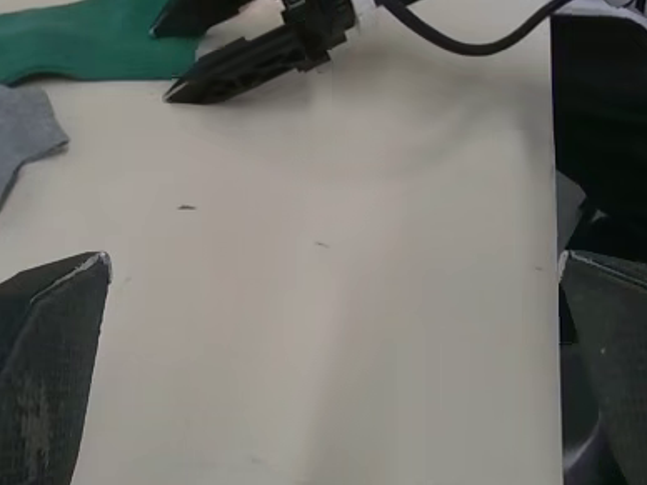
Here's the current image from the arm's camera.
Tell me how far into the scene the point at 391,9 sits, measured from the camera. Reply in plain English.
Roughly 30.6 cm.

In terms of distance from the camera, does the point at 305,10 exceed the point at 7,304? Reply YES or NO.
YES

Depth reading at the point at 87,182? Reply in plain English.
I'd estimate 28.5 cm.

I need to know: is the point at 167,450 nearer the camera than the point at 232,59 is? Reply YES or NO.
YES

Report the depth value at the point at 454,234. Reply in plain English.
About 30.5 cm.

So how far is the point at 232,59 from the point at 391,9? Reply in plain English.
Roughly 8.1 cm.

